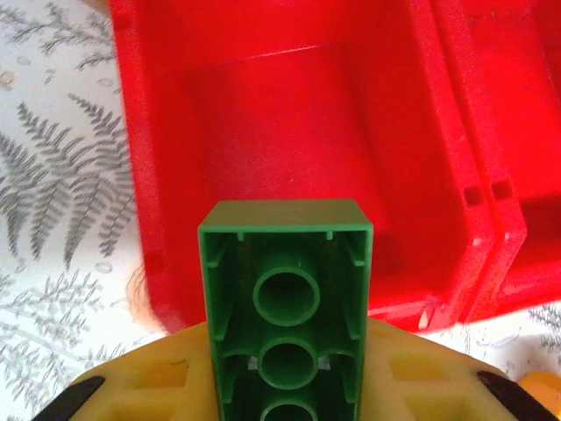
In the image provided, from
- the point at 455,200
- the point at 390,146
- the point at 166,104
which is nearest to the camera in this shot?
the point at 455,200

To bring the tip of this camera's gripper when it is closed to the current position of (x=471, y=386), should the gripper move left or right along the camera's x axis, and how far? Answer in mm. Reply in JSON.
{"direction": "right", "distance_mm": 31}

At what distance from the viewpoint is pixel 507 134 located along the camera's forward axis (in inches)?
7.88

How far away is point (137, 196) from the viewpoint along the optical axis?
116 millimetres

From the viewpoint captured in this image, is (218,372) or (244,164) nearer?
(218,372)

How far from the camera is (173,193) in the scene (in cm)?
13.2

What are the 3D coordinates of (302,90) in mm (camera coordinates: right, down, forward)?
(11, -71, 202)

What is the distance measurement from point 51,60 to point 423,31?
0.211 meters

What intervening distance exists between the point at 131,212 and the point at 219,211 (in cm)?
14.1

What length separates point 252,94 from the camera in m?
0.201

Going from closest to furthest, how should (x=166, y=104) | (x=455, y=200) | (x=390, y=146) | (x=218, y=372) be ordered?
(x=218, y=372), (x=455, y=200), (x=166, y=104), (x=390, y=146)

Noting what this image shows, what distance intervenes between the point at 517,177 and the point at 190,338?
7.98 inches

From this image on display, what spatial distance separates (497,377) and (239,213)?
0.058 metres

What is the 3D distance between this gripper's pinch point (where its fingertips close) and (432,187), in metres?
0.084

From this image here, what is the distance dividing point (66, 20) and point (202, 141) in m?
0.118

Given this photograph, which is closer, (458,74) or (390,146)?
(458,74)

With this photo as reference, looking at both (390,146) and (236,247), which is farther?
(390,146)

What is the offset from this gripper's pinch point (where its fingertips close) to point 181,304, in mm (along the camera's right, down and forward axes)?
(-37, -2, 23)

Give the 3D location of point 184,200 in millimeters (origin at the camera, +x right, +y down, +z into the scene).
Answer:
(-43, -5, 147)

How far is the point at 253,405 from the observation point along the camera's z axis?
81mm

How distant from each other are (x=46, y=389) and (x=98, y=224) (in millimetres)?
91

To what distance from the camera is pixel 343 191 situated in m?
0.194

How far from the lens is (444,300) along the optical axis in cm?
14.3

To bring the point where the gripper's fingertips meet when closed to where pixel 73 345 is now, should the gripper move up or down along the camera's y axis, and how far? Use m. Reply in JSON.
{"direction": "down", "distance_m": 0.039}

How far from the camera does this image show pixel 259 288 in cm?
7.1

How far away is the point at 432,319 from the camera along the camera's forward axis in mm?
151

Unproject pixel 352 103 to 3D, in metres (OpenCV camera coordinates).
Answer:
(0.041, -0.063, 0.200)
